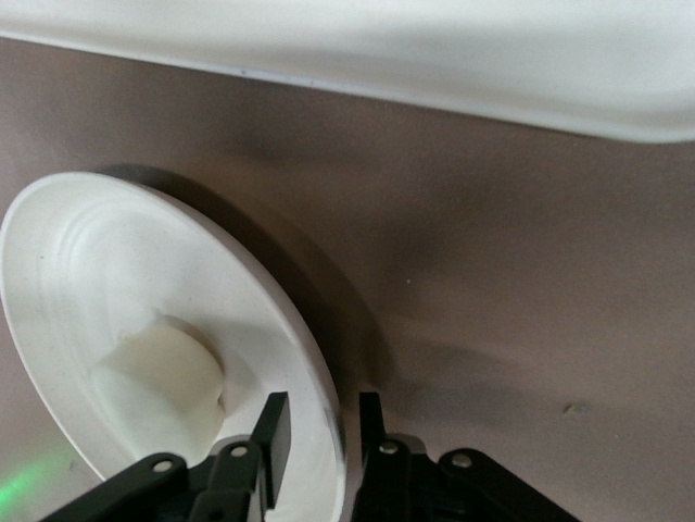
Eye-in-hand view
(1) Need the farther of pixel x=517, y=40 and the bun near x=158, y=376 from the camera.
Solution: the bun near x=158, y=376
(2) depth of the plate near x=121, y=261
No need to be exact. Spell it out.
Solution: nineteen centimetres
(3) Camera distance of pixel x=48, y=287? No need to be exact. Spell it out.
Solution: twenty-one centimetres
